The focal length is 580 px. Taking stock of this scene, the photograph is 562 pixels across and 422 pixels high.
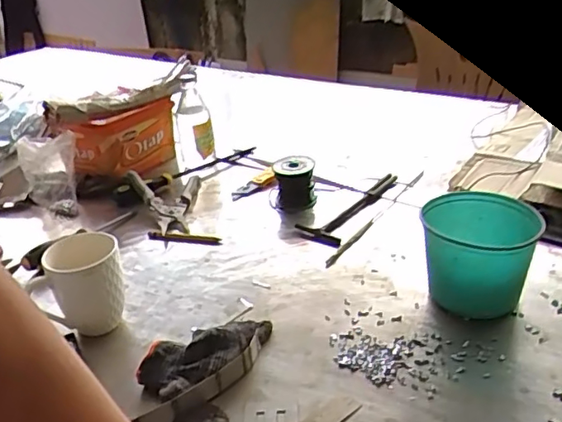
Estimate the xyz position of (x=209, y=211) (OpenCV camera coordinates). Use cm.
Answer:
(-12.1, 0.1, 97.5)

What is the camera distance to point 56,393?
0.236 meters

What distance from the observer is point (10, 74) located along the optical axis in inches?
85.12

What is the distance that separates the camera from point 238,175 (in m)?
1.133

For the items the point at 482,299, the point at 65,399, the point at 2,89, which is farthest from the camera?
the point at 2,89

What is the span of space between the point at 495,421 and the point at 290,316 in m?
0.260

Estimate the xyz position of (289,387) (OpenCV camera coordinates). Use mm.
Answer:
(9, 183, 596)

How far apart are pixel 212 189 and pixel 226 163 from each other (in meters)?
0.089

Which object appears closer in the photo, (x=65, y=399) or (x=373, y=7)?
(x=65, y=399)

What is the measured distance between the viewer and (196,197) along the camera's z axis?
1.003 m

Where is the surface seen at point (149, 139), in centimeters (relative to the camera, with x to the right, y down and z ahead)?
(-25.0, -13.5, 109.1)

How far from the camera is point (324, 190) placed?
40.02 inches

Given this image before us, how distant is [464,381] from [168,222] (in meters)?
0.521

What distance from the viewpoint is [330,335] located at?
0.665 metres

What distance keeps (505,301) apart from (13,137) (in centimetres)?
100.4

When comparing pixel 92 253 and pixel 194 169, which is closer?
pixel 92 253

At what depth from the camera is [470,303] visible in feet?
2.153

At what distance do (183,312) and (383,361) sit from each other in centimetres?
25.7

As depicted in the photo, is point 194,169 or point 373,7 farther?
point 373,7

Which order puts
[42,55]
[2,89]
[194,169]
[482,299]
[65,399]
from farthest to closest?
[42,55]
[2,89]
[194,169]
[482,299]
[65,399]

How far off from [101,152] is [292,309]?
505 mm

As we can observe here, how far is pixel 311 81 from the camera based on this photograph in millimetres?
1475

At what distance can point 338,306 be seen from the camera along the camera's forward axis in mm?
709
